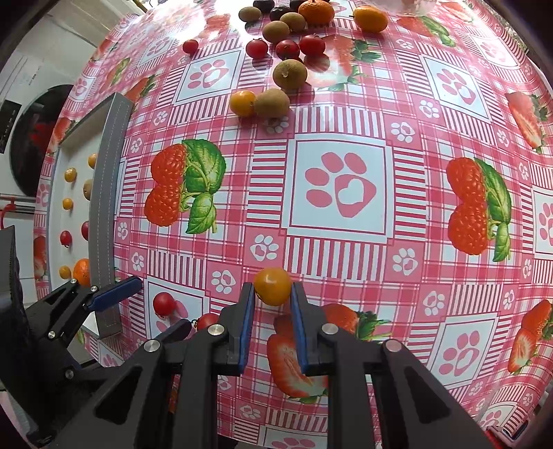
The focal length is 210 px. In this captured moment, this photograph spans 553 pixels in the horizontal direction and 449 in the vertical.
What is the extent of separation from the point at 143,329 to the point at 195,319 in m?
0.07

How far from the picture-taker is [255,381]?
0.14 m

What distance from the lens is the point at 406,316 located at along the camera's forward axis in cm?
11.8

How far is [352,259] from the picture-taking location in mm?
129

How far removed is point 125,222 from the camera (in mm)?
185

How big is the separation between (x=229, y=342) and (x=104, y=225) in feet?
0.65

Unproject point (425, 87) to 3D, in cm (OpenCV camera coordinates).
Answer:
(13.6, -13.0, 11.4)

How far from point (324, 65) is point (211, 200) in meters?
0.15

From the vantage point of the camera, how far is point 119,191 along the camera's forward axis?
191 millimetres

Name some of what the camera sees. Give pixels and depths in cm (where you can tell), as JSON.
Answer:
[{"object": "small yellow-orange fruit", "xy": [272, 285], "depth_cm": 11.3}, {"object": "mandarin", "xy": [316, 12]}]

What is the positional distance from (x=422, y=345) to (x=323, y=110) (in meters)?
0.19

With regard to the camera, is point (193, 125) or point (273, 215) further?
point (193, 125)

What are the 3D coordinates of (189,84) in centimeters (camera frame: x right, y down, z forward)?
(-8.7, -16.1, 17.2)

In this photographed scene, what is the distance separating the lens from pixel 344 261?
0.426 ft

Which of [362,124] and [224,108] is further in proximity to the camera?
[224,108]

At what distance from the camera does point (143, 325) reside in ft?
0.57

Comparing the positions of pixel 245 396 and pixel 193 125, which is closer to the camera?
pixel 245 396

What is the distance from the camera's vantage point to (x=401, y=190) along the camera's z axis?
12.3 cm
